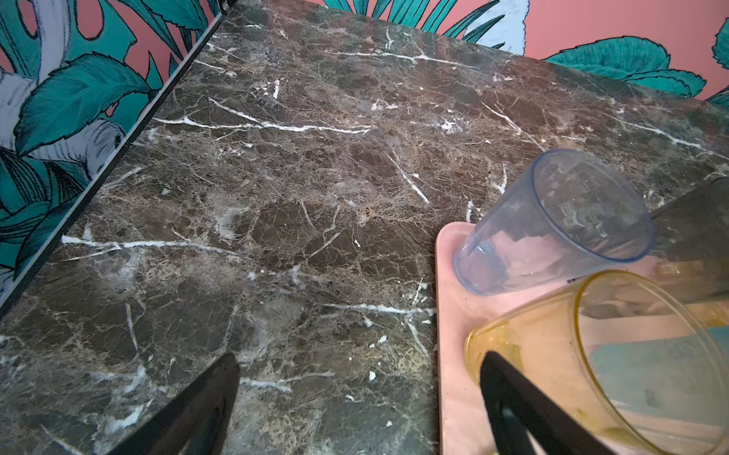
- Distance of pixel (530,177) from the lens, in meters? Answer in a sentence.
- Looking through the camera, pixel (530,177) is about 0.172 meters away.
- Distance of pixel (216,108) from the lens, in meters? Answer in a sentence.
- Looking through the camera, pixel (216,108) is about 0.351 meters away.
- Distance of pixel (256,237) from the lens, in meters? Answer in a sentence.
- Looking through the camera, pixel (256,237) is about 0.278 meters away.
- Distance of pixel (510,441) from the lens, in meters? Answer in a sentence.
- Looking through the camera, pixel (510,441) is about 0.079 meters away.
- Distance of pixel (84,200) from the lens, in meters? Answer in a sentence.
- Looking through the camera, pixel (84,200) is about 0.319 meters away.
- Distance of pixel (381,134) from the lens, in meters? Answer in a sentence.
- Looking through the camera, pixel (381,134) is about 0.371 meters away.
